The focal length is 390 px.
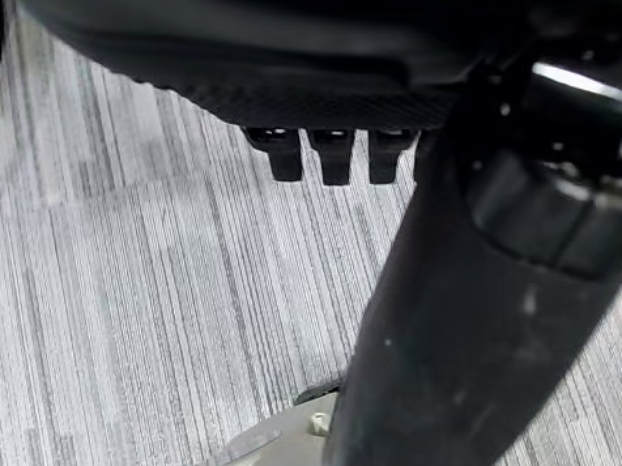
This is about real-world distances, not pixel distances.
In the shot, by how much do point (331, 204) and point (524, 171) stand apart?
58.4cm

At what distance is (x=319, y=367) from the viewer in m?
0.58

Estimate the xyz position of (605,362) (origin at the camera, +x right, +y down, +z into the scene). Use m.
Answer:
(0.427, 0.188, 0.525)

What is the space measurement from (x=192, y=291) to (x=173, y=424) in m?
0.19

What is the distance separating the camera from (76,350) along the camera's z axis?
635 millimetres

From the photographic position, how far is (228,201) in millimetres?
645

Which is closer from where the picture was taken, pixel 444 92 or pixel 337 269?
pixel 444 92

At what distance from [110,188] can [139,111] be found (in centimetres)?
13.4

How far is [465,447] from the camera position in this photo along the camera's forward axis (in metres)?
0.06

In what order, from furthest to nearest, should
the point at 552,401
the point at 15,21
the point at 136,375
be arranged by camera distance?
1. the point at 15,21
2. the point at 136,375
3. the point at 552,401

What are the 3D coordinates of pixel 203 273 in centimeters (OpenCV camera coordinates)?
(-16.1, 6.1, 63.1)

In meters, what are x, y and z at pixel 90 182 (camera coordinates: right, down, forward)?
(-0.342, -0.080, 0.679)

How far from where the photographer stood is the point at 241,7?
4.7cm

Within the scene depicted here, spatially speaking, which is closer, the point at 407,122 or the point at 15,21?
the point at 407,122

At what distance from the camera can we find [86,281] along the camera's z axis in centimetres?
65.2

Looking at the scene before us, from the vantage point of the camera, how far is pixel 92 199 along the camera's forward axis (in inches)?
26.53

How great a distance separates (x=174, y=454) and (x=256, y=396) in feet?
0.45

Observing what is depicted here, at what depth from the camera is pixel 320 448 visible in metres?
0.12

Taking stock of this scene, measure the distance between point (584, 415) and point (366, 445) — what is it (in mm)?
623

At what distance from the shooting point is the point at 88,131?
0.69 meters

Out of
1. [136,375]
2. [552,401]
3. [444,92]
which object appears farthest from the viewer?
[136,375]

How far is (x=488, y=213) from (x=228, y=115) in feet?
0.18
